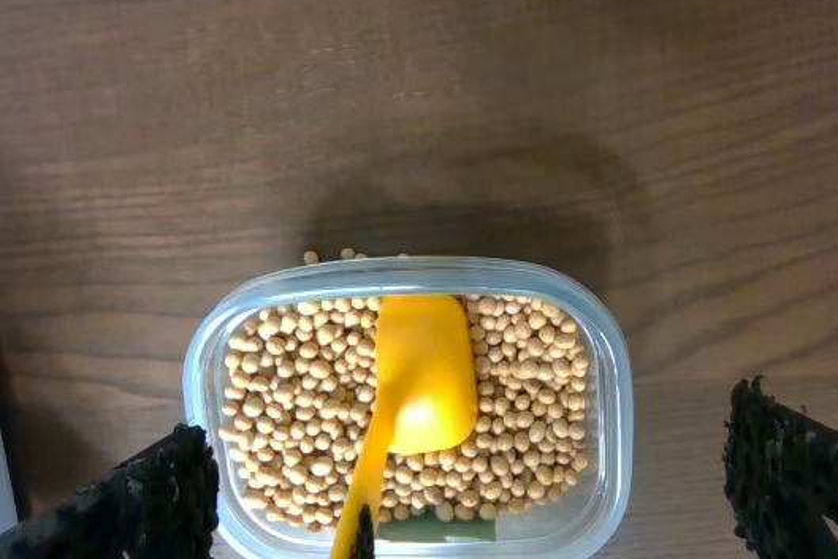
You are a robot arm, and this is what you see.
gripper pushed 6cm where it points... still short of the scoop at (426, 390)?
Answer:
Yes
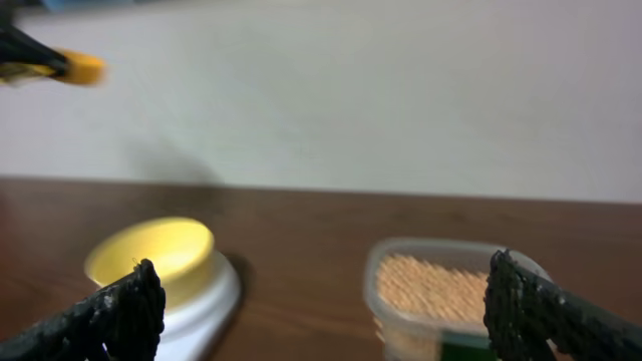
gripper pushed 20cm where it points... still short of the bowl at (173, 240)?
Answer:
Yes
